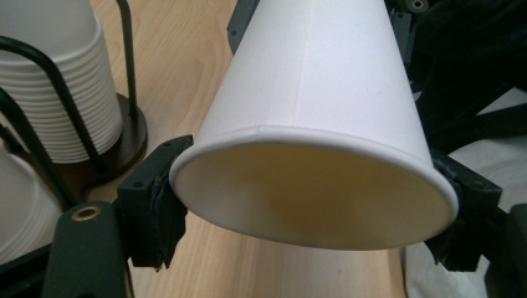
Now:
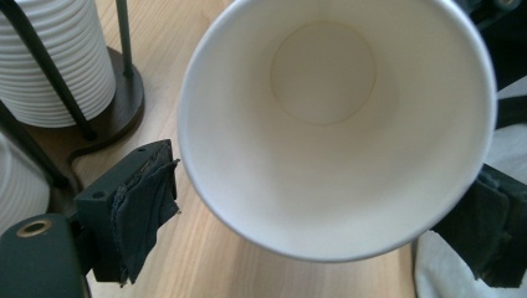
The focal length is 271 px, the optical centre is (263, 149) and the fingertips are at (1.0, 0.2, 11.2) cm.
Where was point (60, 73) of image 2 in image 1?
[80, 115]
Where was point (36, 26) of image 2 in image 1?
[66, 79]
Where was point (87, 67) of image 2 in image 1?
[100, 110]
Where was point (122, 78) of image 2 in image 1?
[128, 118]
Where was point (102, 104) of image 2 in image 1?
[111, 141]
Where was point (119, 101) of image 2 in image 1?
[126, 138]
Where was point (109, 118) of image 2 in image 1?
[117, 153]
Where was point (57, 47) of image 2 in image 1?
[79, 94]
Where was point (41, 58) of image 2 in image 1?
[67, 104]
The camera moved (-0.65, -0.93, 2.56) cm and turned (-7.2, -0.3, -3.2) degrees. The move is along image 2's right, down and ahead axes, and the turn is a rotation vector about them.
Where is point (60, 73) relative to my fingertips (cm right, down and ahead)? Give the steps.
Match in image 1: (80, 115)
Lens distortion: small
With the camera's turn undone = (80, 115) rotated by (7.2, 0.3, 3.2) degrees = (80, 69)
Parallax in x = 80 - 60 = 20 px
Pixels from centre = 80 - 263 = -183 px
Depth = (focal length * move right - pixels from centre * move ahead) / parallax = (271 * (-0.65) - (-183) * 2.56) / 20 = (-176.15 - (-468.48)) / 20 = 292.33 / 20 = 14.6 cm
Right of the camera ≈ -11.1 cm
Down from the camera ≈ -4.1 cm
From the fingertips = (right, down, depth) - fingertips = (-11.1, -4.1, 14.6) - (1.0, 0.2, 11.2) = (-12.1, -4.3, 3.4) cm
If I closed now, would that point be between the fingertips? no
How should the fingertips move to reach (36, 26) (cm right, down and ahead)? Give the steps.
Match in image 1: (66, 79)
Lens distortion: small, but the shift is too small to rely on once the turn is undone
Estimated depth ≈ 12.9 cm
Right of the camera = (x - centre x) * depth / focal length = (36 - 263) * 12.9 / 271 = -10.8 cm
Down from the camera = (y - centre y) * depth / focal length = (26 - 149) * 12.9 / 271 = -5.9 cm
From the fingertips = (right, down, depth) - fingertips = (-10.8, -5.9, 12.9) - (1.0, 0.2, 11.2) = (-11.8, -6.1, 1.7) cm
If I closed now, would that point be between the fingertips? no
